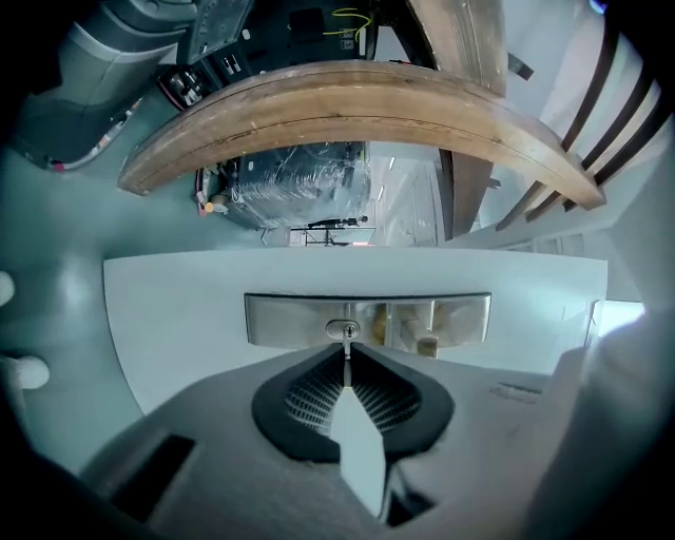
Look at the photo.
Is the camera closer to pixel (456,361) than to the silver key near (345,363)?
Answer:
No.
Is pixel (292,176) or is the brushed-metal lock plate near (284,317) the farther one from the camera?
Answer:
Pixel (292,176).
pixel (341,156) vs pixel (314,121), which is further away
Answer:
Pixel (341,156).
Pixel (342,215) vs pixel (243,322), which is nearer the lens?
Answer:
Pixel (243,322).
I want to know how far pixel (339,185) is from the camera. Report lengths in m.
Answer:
Roughly 0.784 meters.
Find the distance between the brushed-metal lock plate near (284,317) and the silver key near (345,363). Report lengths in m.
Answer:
Roughly 0.101 meters.
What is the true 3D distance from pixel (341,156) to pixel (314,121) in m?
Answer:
Roughly 0.519 meters.
